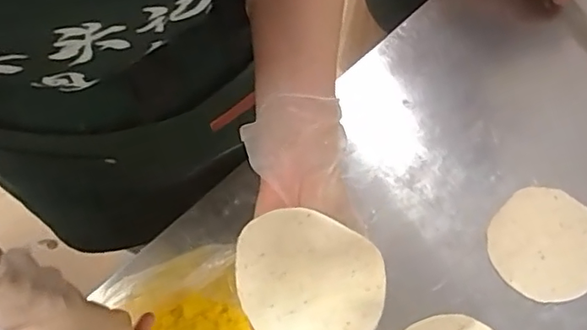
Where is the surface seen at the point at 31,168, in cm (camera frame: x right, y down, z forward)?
(-23.3, 0.4, 52.6)

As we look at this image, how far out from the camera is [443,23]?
0.640 metres

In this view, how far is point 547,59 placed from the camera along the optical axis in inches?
24.80

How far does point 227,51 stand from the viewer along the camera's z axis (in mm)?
446

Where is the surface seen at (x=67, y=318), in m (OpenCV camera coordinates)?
(-0.151, 0.105, 0.385)

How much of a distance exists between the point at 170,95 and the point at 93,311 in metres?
0.171

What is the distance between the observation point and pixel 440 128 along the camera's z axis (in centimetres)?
60.1

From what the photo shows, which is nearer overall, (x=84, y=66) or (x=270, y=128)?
(x=84, y=66)

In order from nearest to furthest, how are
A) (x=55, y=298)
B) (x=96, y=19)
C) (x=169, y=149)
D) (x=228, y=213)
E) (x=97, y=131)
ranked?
1. (x=96, y=19)
2. (x=55, y=298)
3. (x=97, y=131)
4. (x=169, y=149)
5. (x=228, y=213)

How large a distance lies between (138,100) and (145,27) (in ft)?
0.366

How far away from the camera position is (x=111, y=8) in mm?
308

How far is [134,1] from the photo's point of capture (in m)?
0.309

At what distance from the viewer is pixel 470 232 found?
0.557 metres

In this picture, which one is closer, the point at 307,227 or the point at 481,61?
the point at 307,227

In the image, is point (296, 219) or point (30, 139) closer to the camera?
point (296, 219)

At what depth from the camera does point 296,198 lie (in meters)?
0.392

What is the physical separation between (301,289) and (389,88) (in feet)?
0.956

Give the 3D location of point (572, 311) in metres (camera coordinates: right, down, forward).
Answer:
(0.287, 0.151, 0.520)

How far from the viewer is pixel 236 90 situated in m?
0.490

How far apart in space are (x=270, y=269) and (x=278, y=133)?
10.8cm

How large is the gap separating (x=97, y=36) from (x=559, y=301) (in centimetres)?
47.5

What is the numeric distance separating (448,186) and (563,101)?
180 mm

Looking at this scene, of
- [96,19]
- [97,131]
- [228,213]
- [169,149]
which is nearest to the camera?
[96,19]
